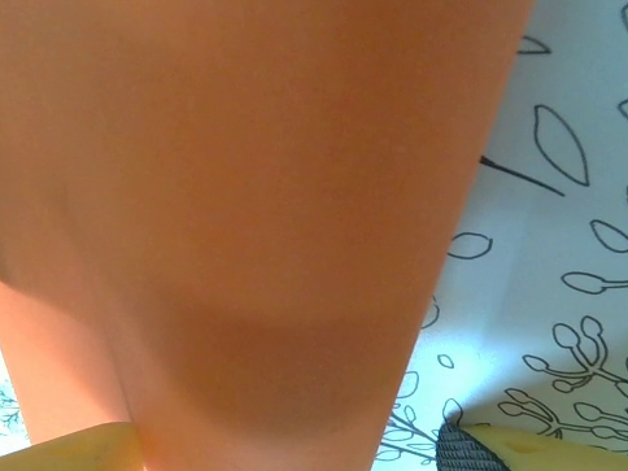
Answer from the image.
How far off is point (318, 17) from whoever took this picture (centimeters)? 5.2
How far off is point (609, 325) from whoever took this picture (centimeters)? 7.1
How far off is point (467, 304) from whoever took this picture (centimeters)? 7.5
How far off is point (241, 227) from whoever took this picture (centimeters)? 6.6
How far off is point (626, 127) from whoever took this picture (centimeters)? 5.8
